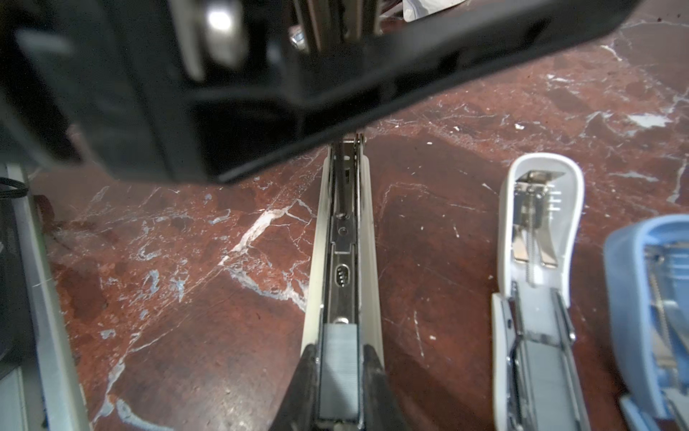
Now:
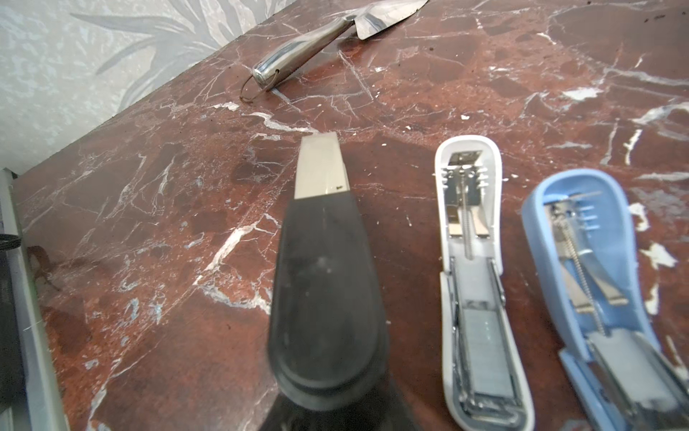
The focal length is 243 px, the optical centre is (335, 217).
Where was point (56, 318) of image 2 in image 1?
[68, 278]
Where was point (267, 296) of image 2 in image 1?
[300, 290]
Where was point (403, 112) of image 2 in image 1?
[451, 111]
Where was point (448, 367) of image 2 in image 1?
[501, 398]
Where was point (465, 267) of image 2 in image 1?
[527, 294]
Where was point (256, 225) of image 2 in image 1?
[288, 210]
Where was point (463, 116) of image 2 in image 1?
[517, 126]
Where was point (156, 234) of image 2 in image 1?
[177, 203]
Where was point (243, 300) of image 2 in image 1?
[274, 289]
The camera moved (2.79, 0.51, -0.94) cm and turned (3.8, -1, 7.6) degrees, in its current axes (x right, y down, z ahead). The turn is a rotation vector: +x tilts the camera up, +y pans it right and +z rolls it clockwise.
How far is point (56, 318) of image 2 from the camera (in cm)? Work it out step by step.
Same point in image 1: (68, 278)
Lens distortion: small
Corrected for the turn = (68, 278) rotated by (-3.8, 1, -7.6) degrees = (82, 329)
Disparity in x = 82 - 56 = 26 px
Pixels from centre = 82 - 335 = -253 px
Depth = (focal length * move right - pixels from centre * move ahead) / disparity = (243 * 2.79 - (-253) * (-0.94)) / 26 = (677.97 - 237.82) / 26 = 440.15 / 26 = 16.9 cm
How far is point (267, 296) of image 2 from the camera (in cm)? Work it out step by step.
Same point in image 1: (300, 290)
Lens distortion: small
Corrected for the turn = (300, 290) rotated by (-3.8, 1, -7.6) degrees = (315, 312)
Disparity in x = 315 - 267 = 48 px
Pixels from centre = 315 - 335 = -20 px
Depth = (focal length * move right - pixels from centre * move ahead) / disparity = (243 * 2.79 - (-20) * (-0.94)) / 48 = (677.97 - 18.8) / 48 = 659.17 / 48 = 13.7 cm
